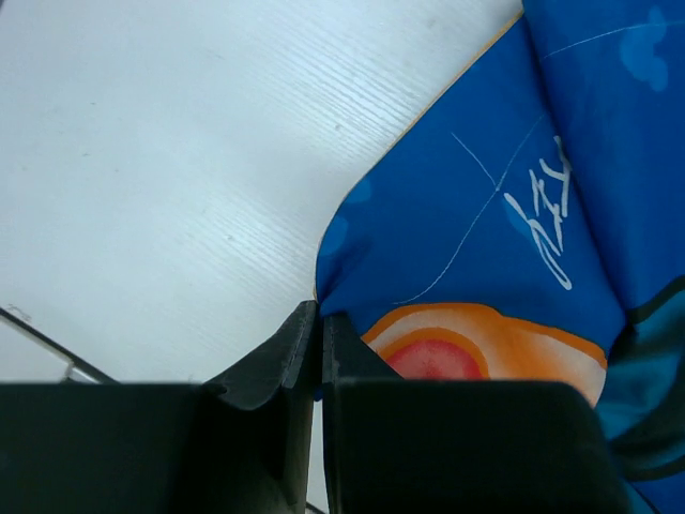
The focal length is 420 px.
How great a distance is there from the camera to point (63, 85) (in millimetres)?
271

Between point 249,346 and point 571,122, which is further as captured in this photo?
point 249,346

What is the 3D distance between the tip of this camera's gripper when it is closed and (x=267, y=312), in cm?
14.8

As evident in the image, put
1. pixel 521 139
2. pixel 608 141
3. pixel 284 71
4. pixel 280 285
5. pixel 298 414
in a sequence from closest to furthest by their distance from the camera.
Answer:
pixel 298 414 → pixel 608 141 → pixel 521 139 → pixel 284 71 → pixel 280 285

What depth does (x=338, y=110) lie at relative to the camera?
260 millimetres

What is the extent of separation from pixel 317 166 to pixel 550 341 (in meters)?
0.169

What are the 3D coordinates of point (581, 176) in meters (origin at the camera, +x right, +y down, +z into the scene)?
(0.131, -0.047, 0.222)

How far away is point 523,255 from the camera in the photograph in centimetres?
22.1

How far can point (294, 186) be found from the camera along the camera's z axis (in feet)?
0.891

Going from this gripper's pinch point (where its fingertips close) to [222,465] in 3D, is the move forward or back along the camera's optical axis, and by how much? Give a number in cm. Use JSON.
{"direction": "back", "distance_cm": 10.1}

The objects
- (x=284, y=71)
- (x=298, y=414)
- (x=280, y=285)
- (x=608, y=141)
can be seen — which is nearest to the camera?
(x=298, y=414)

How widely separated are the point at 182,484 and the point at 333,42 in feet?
0.867

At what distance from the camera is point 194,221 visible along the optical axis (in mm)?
281

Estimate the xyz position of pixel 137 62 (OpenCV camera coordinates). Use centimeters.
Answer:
(-12.8, -12.9, 26.4)

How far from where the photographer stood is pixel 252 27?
0.254 metres

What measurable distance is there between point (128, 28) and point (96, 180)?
99 mm

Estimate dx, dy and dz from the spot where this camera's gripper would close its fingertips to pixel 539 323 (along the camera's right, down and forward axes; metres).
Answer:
(0.110, 0.014, 0.067)

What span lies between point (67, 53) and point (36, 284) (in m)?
0.161

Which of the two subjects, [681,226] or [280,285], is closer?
[681,226]

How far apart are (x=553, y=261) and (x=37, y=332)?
1.161 feet

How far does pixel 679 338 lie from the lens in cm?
23.4

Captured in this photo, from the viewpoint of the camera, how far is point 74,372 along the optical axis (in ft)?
1.006

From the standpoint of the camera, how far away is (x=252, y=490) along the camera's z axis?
0.061m

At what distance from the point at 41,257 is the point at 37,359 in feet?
0.253

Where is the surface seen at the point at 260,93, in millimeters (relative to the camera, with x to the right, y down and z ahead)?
(-49, -107, 262)

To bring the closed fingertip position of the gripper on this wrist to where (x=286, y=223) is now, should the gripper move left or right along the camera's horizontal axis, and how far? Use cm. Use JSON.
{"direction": "left", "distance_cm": 2.9}
